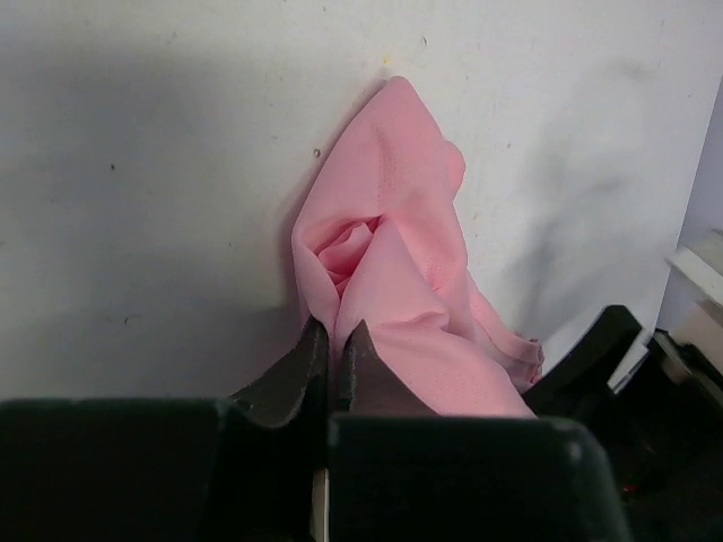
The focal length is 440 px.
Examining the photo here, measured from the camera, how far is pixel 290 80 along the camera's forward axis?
5.18 inches

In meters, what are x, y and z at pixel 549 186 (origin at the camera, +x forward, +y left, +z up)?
(0.272, -0.117, 0.054)

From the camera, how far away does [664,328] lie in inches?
27.12

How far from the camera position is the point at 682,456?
187 mm

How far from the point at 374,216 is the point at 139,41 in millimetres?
86

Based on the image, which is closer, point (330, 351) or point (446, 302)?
point (330, 351)

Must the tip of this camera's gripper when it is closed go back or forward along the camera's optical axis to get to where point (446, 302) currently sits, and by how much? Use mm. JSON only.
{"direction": "forward", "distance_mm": 45}

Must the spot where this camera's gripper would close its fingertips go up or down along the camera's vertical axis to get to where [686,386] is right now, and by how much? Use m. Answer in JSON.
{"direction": "down", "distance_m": 0.034}

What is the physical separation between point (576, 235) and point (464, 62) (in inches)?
7.51

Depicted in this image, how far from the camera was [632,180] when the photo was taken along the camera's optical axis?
15.00 inches

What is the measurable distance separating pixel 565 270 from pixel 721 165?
47.3cm

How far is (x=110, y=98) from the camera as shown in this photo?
10.1 centimetres

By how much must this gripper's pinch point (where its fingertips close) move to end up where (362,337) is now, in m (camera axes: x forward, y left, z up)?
(-0.028, -0.007, 0.000)

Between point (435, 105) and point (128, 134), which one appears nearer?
point (128, 134)

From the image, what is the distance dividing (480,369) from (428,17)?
13.9cm

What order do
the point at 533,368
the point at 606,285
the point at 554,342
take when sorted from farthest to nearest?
the point at 606,285 > the point at 554,342 > the point at 533,368

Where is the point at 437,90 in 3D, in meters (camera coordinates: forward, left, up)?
(0.178, -0.031, 0.074)

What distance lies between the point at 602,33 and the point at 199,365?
297 mm

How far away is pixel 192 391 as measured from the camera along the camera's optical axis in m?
0.14

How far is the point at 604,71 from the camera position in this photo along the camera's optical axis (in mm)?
286

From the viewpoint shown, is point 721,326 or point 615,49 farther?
point 615,49

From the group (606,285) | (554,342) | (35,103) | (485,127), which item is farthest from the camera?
(606,285)

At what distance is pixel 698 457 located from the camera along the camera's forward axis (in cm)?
18.2

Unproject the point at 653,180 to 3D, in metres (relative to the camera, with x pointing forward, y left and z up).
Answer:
(0.428, -0.287, 0.092)

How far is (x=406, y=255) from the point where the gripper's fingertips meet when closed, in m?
0.04

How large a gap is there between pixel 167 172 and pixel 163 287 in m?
0.03

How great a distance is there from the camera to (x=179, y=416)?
3.4 cm
